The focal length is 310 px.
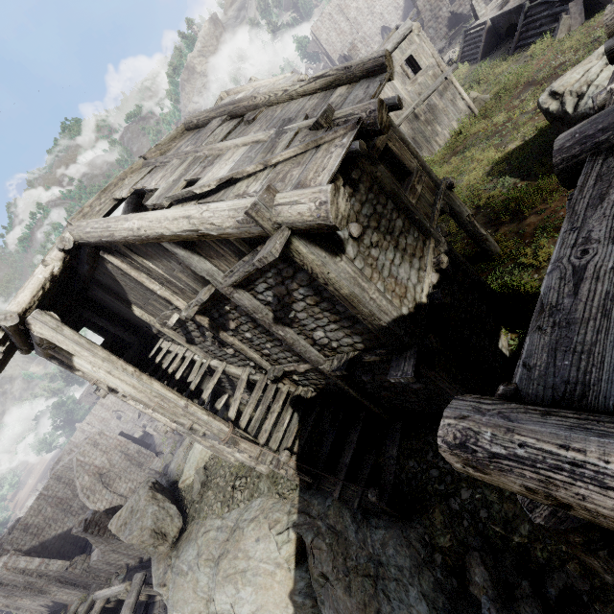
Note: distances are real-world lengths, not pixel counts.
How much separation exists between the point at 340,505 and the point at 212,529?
637 centimetres

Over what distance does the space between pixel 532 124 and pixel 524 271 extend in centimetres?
794

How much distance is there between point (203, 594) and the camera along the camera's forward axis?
10648 millimetres

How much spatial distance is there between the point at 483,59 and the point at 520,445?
29.0m

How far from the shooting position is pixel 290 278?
530cm

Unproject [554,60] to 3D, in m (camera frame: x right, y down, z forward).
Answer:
(10.95, -10.86, 13.55)

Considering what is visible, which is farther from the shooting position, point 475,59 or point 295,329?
point 475,59

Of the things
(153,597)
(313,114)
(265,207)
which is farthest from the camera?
(153,597)

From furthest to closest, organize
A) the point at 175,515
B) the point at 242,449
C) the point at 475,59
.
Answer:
the point at 475,59, the point at 175,515, the point at 242,449

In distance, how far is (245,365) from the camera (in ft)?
32.4

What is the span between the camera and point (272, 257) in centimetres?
397

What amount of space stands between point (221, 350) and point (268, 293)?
4478 millimetres

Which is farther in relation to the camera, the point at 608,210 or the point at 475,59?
the point at 475,59

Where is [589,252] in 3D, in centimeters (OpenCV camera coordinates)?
(158, -30, 172)

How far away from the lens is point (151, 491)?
1379 cm

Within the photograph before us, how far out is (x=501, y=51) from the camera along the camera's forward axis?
1955 cm

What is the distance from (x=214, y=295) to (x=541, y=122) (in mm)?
13696

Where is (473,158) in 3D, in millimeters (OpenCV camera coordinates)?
(7485, -6665, 13805)

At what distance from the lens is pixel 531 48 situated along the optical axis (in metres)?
16.0

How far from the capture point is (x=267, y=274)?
216 inches

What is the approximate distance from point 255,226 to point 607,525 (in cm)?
424

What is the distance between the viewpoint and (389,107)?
17.8ft

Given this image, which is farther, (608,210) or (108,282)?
(108,282)
